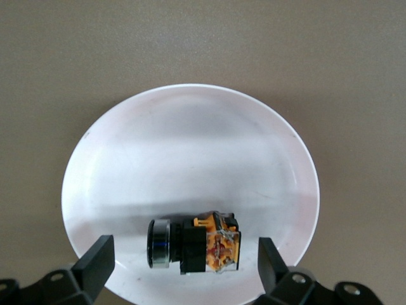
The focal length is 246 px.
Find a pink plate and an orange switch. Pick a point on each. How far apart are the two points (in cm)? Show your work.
Pink plate: pixel (191, 146), depth ≈ 18.1 cm
Orange switch: pixel (193, 245), depth ≈ 17.2 cm
Offset in the image plane ≈ 7.0 cm
Depth offset = 18.1 - 17.2 = 0.9 cm
Total distance = √(offset in the image plane² + depth offset²) = √(7.0² + 0.9²) = 7.1 cm
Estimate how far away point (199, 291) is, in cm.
21.3
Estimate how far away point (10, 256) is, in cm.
20.2
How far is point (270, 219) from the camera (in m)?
0.20
